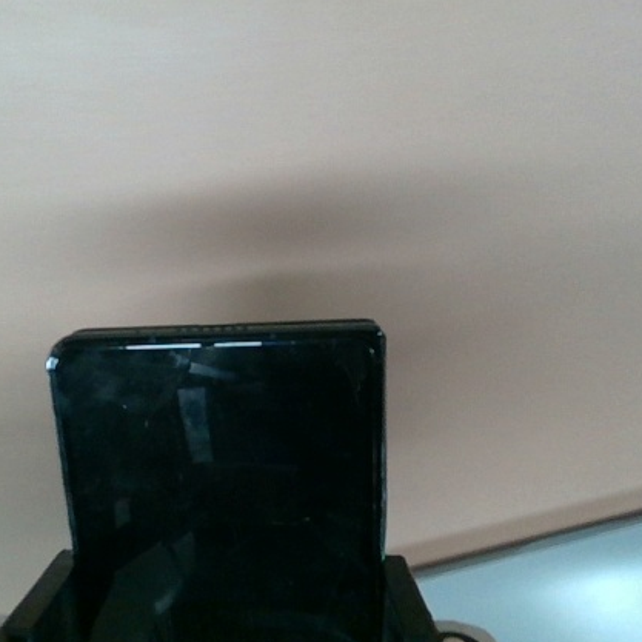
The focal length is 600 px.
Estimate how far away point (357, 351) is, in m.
0.120
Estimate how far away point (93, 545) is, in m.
0.133
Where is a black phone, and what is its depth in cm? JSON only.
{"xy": [222, 447], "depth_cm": 12.6}
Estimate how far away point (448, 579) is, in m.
0.346
